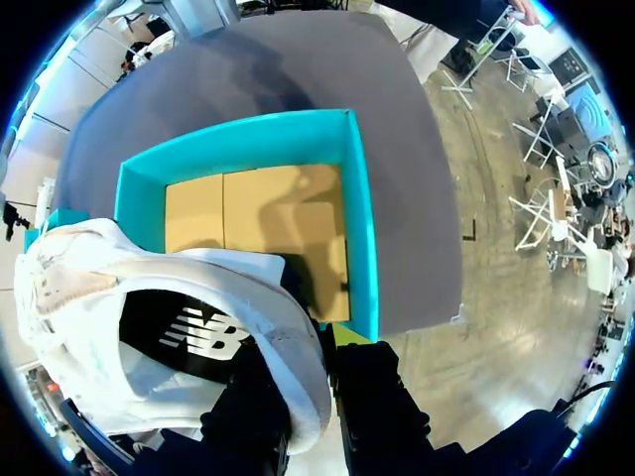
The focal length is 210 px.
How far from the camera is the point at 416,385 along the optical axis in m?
1.108

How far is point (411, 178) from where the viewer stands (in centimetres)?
35.3

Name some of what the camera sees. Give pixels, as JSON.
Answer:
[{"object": "shoe", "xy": [149, 326]}]

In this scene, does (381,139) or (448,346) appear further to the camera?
(448,346)

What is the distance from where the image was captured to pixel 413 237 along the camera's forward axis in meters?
0.351

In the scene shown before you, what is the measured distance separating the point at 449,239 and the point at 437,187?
104 mm

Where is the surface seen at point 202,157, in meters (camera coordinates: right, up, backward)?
(-0.178, 0.136, -0.278)

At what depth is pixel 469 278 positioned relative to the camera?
1120mm

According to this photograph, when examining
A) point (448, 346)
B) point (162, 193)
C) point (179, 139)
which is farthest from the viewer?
point (448, 346)

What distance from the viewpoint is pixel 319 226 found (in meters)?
0.345

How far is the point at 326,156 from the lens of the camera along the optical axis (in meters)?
0.321

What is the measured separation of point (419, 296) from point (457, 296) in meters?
0.098

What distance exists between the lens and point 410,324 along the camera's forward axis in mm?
347

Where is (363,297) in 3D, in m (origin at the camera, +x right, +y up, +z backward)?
(0.057, -0.065, -0.238)

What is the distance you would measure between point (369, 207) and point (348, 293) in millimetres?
177

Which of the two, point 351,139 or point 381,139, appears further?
point 381,139

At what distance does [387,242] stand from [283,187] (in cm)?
20.3

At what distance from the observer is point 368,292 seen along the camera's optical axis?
217mm
